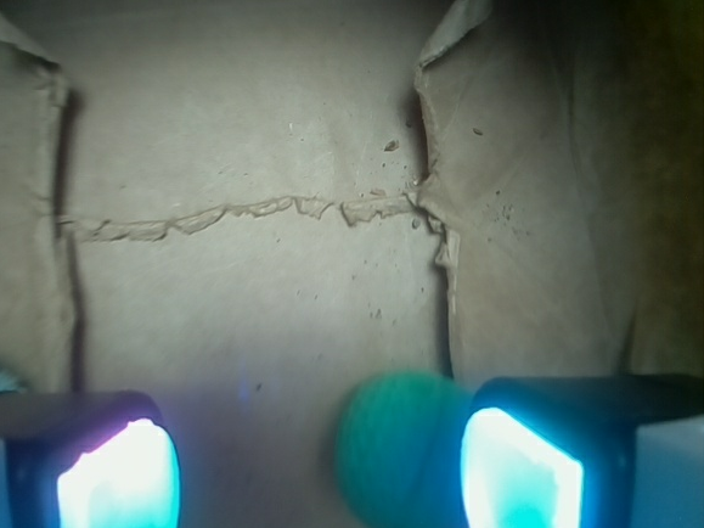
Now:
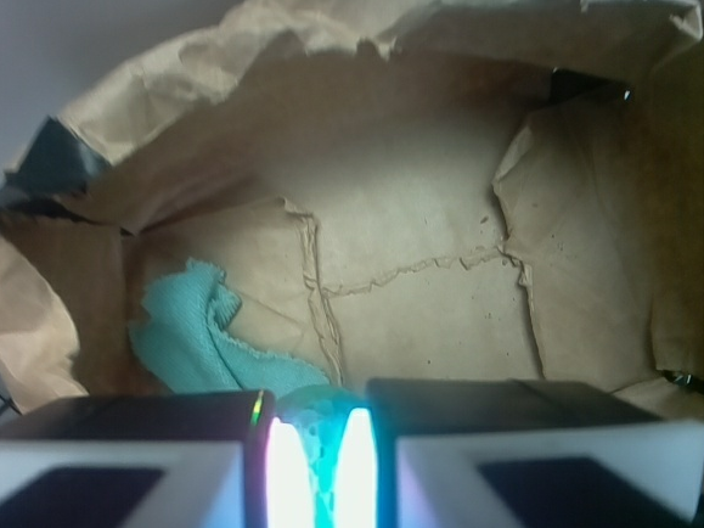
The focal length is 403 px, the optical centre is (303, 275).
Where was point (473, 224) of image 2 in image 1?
[372, 150]
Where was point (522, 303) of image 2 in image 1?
[436, 298]
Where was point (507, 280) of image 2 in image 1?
[416, 255]
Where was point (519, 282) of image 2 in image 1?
[436, 261]
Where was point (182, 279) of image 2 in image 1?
out of view
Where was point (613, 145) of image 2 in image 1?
[604, 62]
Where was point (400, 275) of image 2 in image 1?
[228, 218]
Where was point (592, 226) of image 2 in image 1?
[558, 188]
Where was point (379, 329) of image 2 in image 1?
[172, 315]
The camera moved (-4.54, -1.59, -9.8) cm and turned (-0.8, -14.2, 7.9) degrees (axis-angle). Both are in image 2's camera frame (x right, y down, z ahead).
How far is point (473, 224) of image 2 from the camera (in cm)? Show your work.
Match in image 1: (372, 150)
Lens distortion: small
Without the rotation = (372, 150) rotated by (0.8, 14.2, -7.9) degrees = (462, 118)
Disparity in y = 118 - 224 = -106 px
Pixels from centre = 118 - 275 = -157 px
Depth = (focal length * move down - pixels from centre * move ahead) / disparity = (403 * (-1.59) - (-157) * (-9.8)) / (-106) = (-640.77 - 1538.6) / (-106) = -2179.37 / (-106) = 20.6 cm
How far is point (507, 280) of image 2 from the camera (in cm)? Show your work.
Match in image 1: (416, 255)
Lens distortion: small
Without the rotation = (416, 255) rotated by (0.8, 14.2, -7.9) degrees = (529, 222)
Disparity in y = 222 - 280 = -58 px
Pixels from centre = 222 - 275 = -53 px
Depth = (focal length * move down - pixels from centre * move ahead) / disparity = (403 * (-1.59) - (-53) * (-9.8)) / (-58) = (-640.77 - 519.4) / (-58) = -1160.17 / (-58) = 20.0 cm
